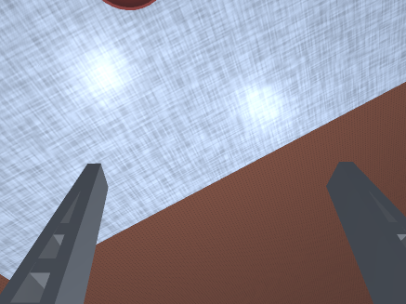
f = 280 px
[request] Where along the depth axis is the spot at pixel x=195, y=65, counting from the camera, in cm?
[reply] Maybe 38.5 cm.
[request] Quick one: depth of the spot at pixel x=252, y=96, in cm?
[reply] It's about 44.6 cm away.
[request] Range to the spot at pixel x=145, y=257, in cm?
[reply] 189.6 cm or so.
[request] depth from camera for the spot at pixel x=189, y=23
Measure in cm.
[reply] It's about 35.1 cm away.
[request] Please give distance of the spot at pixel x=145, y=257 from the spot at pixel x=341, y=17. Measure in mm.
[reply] Straight line: 1822 mm.
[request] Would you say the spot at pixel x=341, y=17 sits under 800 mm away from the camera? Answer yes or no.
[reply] Yes
